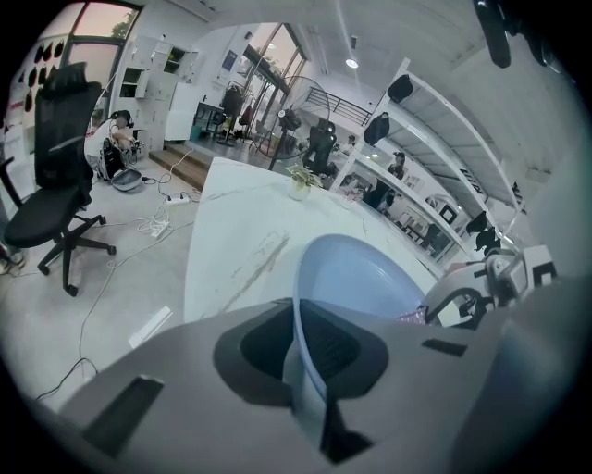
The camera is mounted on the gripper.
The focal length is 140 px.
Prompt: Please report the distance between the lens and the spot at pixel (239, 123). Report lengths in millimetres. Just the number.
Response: 2990

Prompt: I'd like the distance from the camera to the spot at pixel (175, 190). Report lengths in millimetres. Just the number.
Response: 1242

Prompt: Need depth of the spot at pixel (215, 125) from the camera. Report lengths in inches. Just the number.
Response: 97.6

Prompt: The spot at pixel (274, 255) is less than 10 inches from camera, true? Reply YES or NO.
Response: YES

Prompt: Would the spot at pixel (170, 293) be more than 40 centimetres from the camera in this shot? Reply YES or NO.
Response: YES

